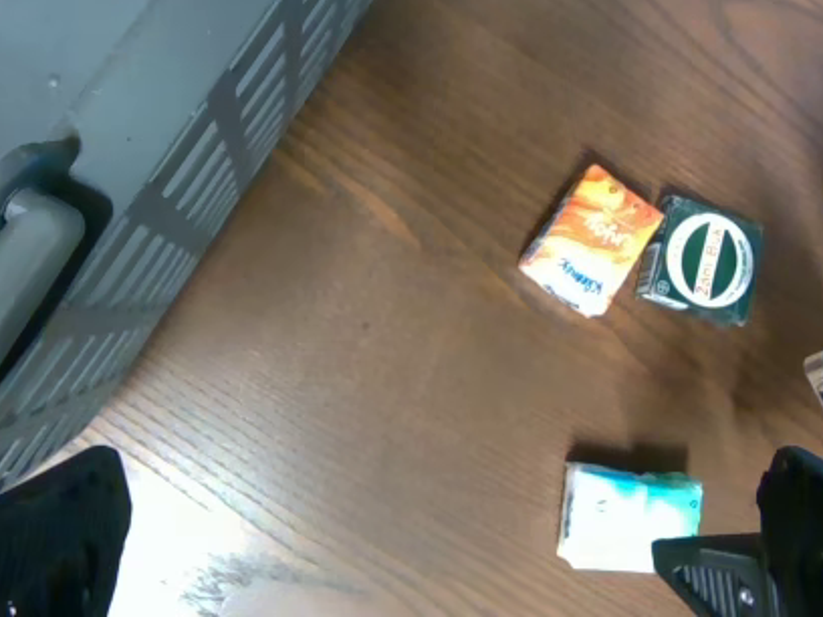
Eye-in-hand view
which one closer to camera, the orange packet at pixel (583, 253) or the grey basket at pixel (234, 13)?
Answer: grey basket
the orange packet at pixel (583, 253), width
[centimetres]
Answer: 5.3
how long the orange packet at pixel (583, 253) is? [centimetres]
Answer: 7.4
